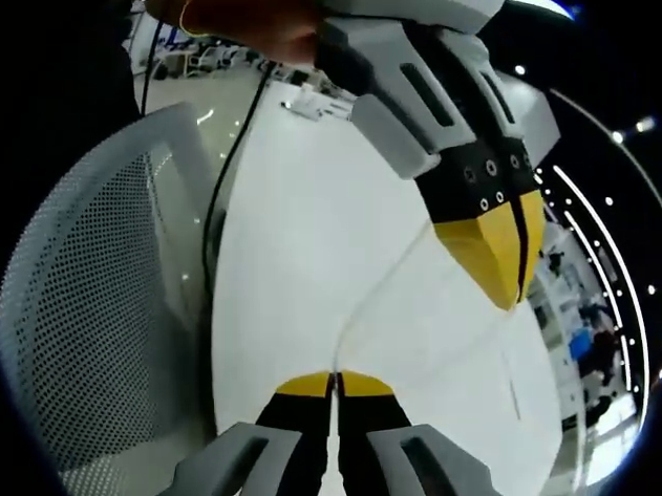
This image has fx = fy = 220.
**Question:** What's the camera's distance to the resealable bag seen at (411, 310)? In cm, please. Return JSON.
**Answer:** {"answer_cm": 32.2}

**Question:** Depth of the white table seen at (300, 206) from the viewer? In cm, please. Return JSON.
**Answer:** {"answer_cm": 35.9}

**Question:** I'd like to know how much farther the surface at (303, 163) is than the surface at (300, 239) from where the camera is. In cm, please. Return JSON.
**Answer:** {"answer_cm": 14.5}

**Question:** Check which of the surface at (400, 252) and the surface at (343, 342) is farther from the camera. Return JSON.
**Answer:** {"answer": "surface at (400, 252)"}

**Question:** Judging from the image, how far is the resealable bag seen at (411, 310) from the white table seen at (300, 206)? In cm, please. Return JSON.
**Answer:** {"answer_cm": 24.5}

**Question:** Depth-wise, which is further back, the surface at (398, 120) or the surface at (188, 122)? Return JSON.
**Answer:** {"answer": "surface at (188, 122)"}

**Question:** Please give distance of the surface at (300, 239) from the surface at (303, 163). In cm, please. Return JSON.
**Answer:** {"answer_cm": 22.7}

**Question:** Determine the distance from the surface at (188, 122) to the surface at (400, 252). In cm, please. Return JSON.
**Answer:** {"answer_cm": 40.0}

